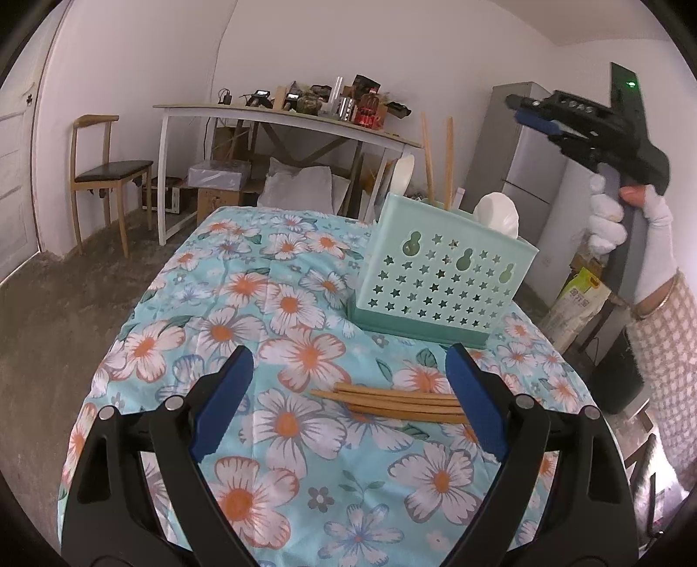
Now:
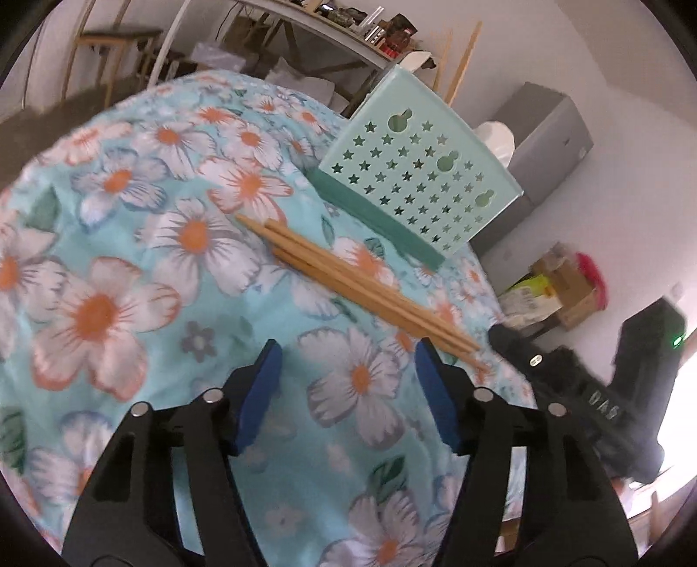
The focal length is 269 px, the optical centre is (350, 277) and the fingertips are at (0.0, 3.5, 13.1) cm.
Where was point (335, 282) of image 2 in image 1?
[404, 413]
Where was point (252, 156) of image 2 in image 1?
[297, 322]
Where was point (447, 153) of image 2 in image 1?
[462, 254]
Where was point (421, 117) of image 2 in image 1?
[429, 233]
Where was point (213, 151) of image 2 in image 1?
[264, 332]
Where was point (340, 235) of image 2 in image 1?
[397, 369]
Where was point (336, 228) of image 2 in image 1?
[391, 365]
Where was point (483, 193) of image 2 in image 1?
[504, 270]
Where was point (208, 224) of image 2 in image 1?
[294, 413]
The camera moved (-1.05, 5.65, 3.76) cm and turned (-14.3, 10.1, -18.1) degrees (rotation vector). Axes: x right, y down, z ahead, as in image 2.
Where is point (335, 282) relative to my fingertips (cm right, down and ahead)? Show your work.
In image 1: (404, 413)
Lens distortion: too large to triangulate
Depth ≈ 17.1 cm
Right of the camera = (x − centre x) × depth ÷ focal length = (335 − 350) × 17.1 ÷ 269 = -1.0 cm
Down from the camera = (y − centre y) × depth ÷ focal length = (282 − 277) × 17.1 ÷ 269 = 0.3 cm
Offset = (right, down, depth) − fingertips = (-1.0, 0.3, 17.1) − (0.0, 3.5, 13.1) = (-1.0, -3.2, 4.0) cm
Between the fingers? no
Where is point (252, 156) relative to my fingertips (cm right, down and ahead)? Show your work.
In image 1: (297, 322)
Lens distortion: too large to triangulate
Depth ≈ 18.6 cm
Right of the camera ≈ -7.8 cm
Down from the camera ≈ -9.6 cm
Offset = (right, down, depth) − fingertips = (-7.8, -9.6, 18.6) − (0.0, 3.5, 13.1) = (-7.8, -13.1, 5.5) cm
Between the fingers? no
